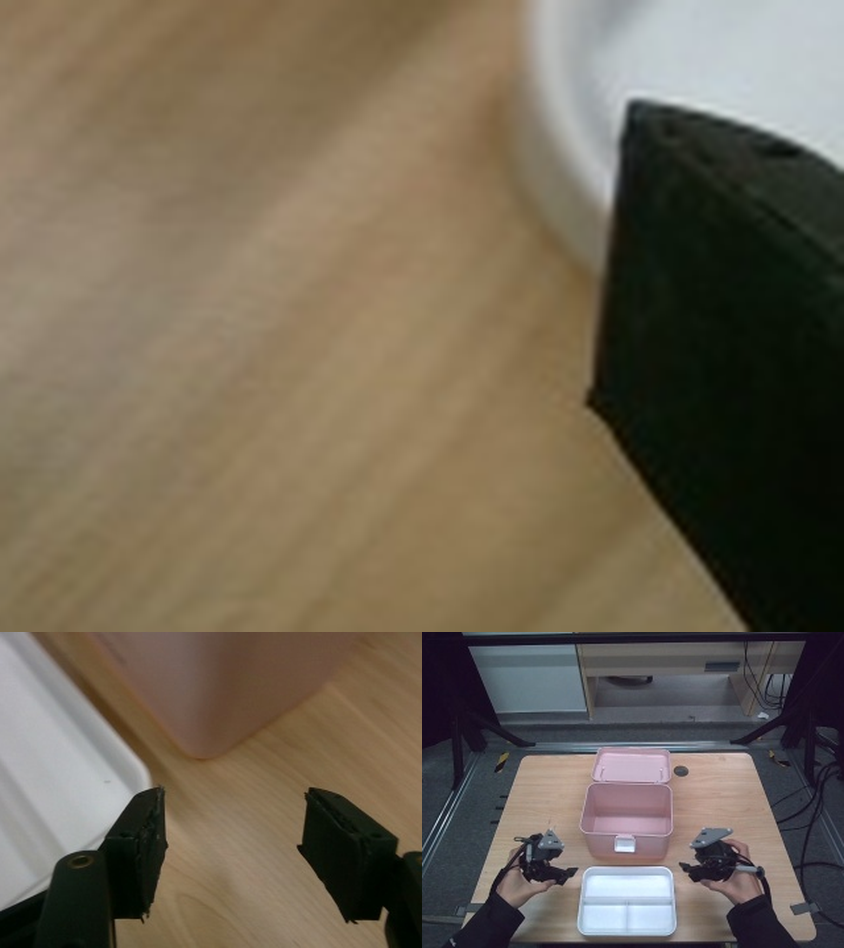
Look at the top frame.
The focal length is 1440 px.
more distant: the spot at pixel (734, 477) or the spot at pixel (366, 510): the spot at pixel (366, 510)
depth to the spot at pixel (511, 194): 17.5 cm
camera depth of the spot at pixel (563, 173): 17.1 cm
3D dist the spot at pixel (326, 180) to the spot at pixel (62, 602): 5.7 cm
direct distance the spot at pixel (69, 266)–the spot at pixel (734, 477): 8.9 cm
